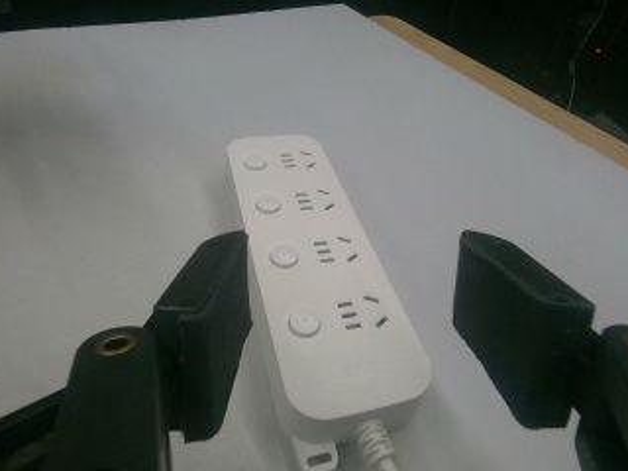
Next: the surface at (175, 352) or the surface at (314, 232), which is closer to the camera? surface at (175, 352)
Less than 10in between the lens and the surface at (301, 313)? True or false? True
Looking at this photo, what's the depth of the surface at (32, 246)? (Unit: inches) 9.8
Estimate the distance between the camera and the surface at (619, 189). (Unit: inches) 15.0
